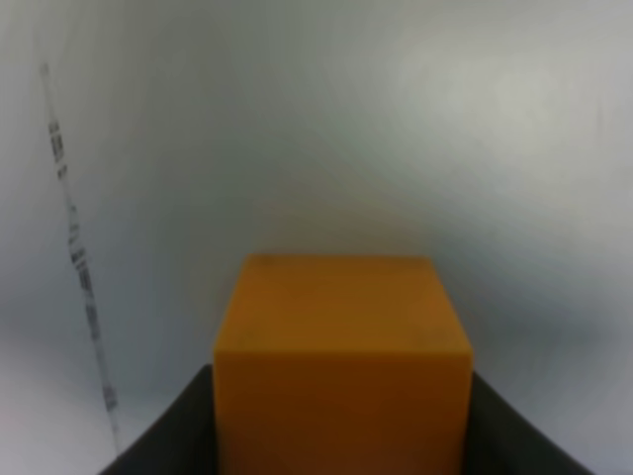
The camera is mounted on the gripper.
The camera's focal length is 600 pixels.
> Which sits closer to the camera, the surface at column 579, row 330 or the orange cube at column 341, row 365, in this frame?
The orange cube at column 341, row 365 is in front.
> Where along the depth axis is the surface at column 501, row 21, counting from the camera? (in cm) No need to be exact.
About 11 cm from the camera.
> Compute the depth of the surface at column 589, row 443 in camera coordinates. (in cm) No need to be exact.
Approximately 14 cm.
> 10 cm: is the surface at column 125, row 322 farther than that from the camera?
Yes.
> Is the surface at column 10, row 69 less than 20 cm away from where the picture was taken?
Yes.
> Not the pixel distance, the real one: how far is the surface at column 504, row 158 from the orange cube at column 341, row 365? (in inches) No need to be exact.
It's about 2 in.
